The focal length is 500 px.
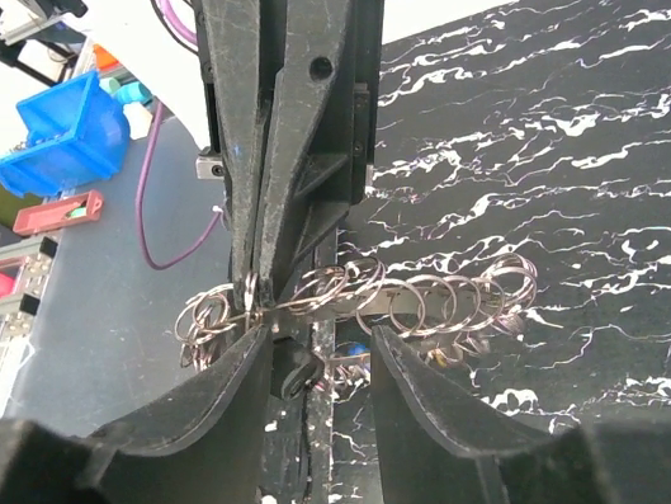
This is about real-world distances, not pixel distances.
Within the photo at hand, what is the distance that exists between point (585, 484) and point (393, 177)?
610mm

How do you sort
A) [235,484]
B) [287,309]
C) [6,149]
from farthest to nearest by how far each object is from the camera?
[6,149], [287,309], [235,484]

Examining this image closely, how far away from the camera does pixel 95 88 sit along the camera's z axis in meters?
0.858

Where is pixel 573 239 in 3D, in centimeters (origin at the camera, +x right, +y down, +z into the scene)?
(24.0, -1.3, 50.4)

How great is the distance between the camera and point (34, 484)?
1.34 inches

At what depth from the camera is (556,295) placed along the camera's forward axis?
485mm

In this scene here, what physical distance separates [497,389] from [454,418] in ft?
1.379

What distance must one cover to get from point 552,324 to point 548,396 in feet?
0.227

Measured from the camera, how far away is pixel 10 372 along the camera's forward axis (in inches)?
29.82

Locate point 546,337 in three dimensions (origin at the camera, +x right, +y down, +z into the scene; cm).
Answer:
(19.9, 8.1, 47.0)

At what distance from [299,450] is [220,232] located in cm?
33.1

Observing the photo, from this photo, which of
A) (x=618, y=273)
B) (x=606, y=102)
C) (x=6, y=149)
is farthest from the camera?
(x=6, y=149)

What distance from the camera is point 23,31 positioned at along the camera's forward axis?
1.280m

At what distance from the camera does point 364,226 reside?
0.614m

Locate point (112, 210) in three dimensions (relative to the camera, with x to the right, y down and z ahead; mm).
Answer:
(-383, -72, 845)

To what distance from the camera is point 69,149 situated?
82.1 cm

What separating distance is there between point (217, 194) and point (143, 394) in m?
0.304

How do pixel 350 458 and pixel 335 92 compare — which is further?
pixel 350 458

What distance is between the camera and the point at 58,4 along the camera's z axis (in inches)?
16.50

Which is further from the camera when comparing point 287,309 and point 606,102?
point 606,102

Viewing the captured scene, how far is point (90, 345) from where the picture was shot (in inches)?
28.09

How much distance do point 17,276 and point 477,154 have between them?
797 millimetres

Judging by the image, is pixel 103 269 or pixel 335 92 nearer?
pixel 335 92
